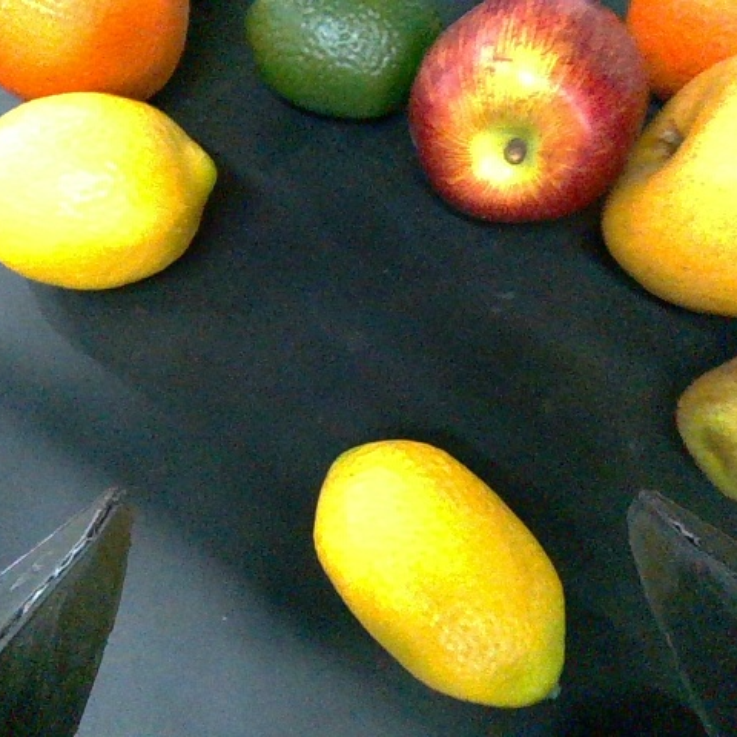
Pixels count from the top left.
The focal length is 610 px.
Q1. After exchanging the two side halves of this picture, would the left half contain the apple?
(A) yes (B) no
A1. A

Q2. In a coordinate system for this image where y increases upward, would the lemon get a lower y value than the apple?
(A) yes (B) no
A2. A

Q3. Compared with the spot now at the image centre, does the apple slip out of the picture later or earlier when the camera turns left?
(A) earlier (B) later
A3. A

